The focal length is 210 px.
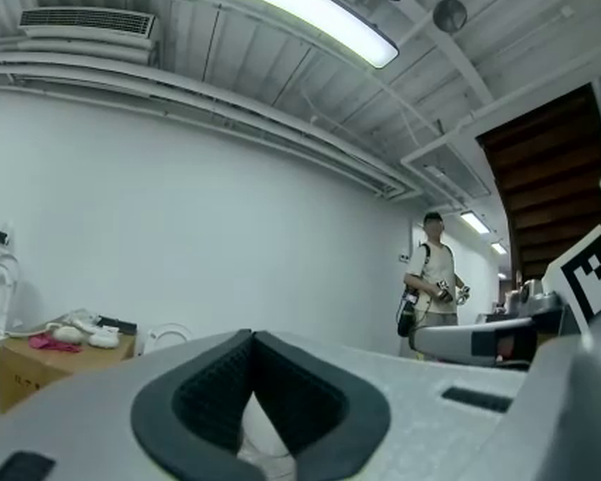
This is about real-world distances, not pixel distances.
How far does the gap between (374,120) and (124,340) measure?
9.818 feet

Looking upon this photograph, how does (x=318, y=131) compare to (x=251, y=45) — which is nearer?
(x=251, y=45)

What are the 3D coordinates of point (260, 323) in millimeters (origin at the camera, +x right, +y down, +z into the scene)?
(-337, 747, 1808)

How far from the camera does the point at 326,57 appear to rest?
142.8 cm

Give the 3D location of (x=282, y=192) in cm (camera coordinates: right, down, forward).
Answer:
(-17.2, -49.3, 214.8)

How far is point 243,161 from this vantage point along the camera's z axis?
6.431 ft

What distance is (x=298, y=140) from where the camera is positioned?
1.93 meters

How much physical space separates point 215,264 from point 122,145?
1369mm

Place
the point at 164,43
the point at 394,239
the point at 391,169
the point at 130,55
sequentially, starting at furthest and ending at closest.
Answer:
the point at 394,239 > the point at 391,169 > the point at 164,43 > the point at 130,55

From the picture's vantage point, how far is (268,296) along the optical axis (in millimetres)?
1889

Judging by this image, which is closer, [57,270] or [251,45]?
[57,270]

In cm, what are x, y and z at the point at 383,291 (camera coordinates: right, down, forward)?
(107.6, 65.3, 274.4)

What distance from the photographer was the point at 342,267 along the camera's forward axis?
2.41 metres

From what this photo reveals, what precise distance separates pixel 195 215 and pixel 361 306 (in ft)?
6.83

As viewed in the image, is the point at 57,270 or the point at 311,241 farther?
the point at 311,241

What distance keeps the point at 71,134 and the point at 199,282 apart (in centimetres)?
182.7

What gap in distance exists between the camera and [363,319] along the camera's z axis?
248.8cm

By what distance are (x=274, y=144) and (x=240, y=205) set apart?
70.1 centimetres

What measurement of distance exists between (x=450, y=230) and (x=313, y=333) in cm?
317.6

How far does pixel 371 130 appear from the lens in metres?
2.26

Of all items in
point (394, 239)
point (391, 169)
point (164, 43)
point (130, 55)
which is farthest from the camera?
point (394, 239)

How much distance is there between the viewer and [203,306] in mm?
1566

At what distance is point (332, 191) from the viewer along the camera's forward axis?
2.53 metres
